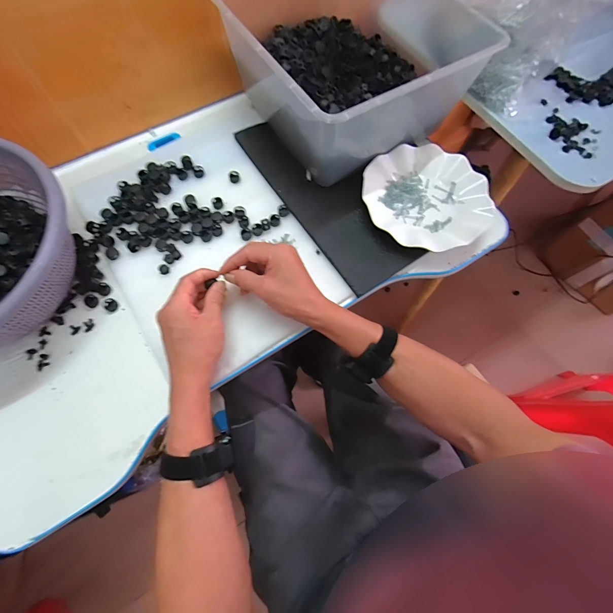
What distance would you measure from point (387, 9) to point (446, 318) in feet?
3.260

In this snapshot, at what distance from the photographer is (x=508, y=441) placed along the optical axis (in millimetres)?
308

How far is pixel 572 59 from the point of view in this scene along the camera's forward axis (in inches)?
25.26

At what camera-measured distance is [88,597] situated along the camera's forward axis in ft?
2.777

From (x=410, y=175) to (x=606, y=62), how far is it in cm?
51.0

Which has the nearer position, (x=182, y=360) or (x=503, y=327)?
(x=182, y=360)

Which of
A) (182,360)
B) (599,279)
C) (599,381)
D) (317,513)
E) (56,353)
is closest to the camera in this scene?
(182,360)

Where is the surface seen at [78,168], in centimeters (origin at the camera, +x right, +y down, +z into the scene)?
(-36.4, -22.0, 50.0)

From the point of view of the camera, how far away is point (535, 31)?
1.508 ft

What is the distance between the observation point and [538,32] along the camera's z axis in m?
0.458

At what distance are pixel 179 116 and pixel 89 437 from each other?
20.41 inches

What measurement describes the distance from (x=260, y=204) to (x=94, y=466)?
0.401 metres

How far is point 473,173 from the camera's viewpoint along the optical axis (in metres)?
0.476

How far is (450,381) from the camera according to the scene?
0.346 meters

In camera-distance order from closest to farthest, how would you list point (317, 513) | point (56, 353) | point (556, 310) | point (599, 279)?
point (56, 353), point (317, 513), point (599, 279), point (556, 310)

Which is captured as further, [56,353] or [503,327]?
[503,327]

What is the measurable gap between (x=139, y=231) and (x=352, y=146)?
338 millimetres

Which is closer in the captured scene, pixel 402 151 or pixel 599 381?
pixel 402 151

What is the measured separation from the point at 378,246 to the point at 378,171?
0.393 ft

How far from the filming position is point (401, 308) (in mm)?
997

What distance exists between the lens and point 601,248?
1.017 meters

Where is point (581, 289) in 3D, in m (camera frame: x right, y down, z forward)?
(1.012, -0.062, 1.148)

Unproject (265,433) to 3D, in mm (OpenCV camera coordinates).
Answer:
(-67, 208, 514)
